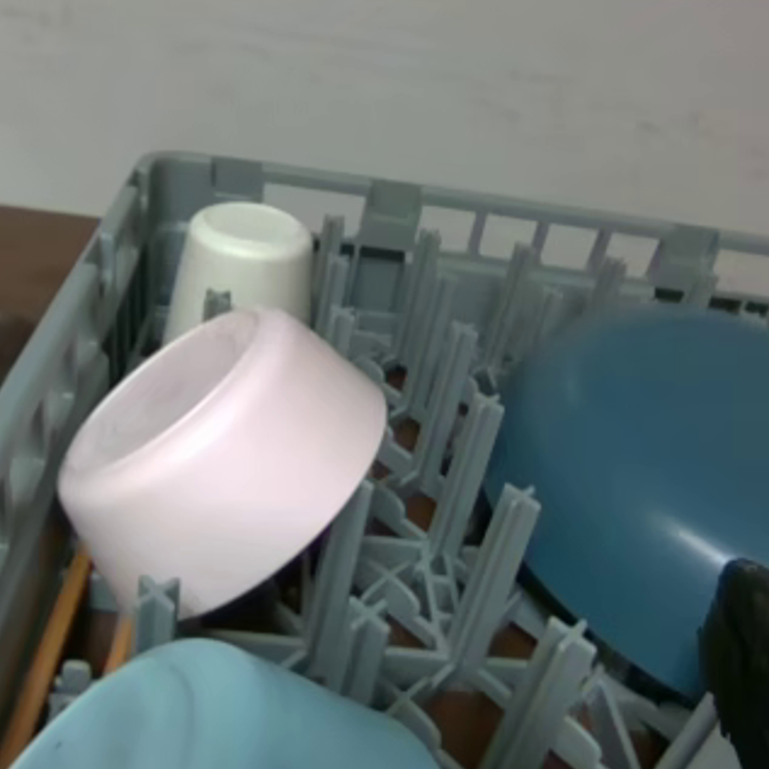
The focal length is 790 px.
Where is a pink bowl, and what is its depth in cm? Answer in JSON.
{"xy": [226, 462], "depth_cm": 22.5}
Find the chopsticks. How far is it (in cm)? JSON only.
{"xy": [49, 631], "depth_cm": 25.9}
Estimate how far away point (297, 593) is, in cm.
30.0
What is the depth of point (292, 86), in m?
0.564
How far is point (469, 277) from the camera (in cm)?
47.9
